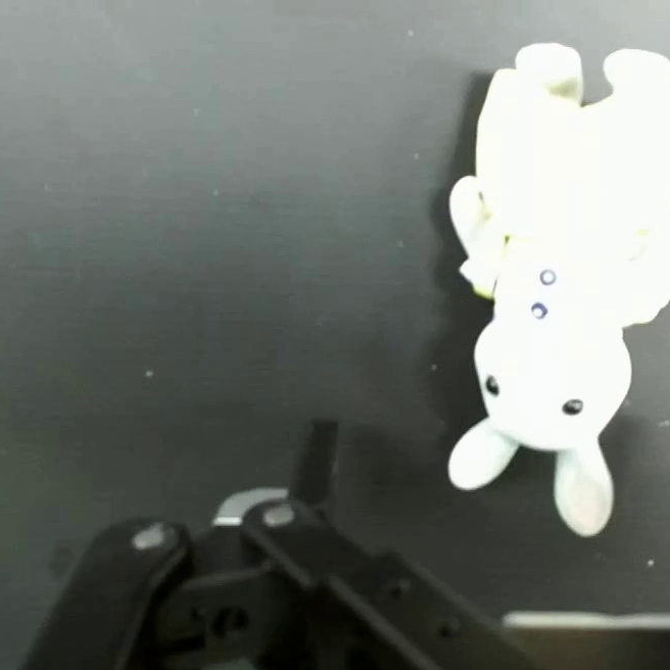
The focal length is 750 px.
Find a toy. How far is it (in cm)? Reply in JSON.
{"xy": [572, 205], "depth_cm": 14.7}
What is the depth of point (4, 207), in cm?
15.8
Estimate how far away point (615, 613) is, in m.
0.205
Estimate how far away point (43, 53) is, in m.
0.150
